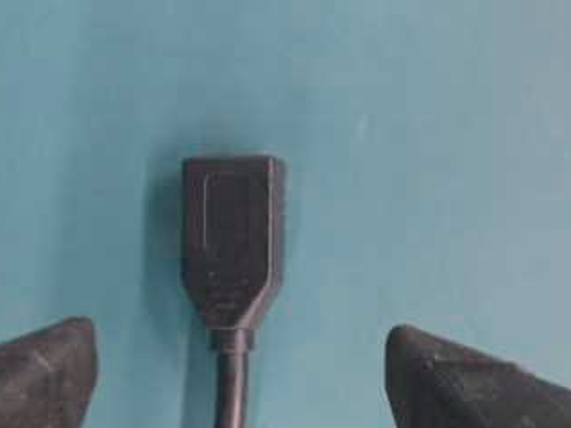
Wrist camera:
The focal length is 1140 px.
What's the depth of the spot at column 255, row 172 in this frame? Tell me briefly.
It's 0.215 metres away.
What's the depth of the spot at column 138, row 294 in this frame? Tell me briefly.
It's 0.225 metres away.
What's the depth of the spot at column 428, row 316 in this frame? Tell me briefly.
It's 0.228 metres away.
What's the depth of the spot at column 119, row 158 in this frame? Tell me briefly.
It's 0.225 metres away.
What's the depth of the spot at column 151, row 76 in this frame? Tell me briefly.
It's 0.226 metres away.
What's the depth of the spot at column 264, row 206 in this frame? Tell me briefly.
It's 0.215 metres away.
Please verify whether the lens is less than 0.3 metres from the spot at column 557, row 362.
Yes
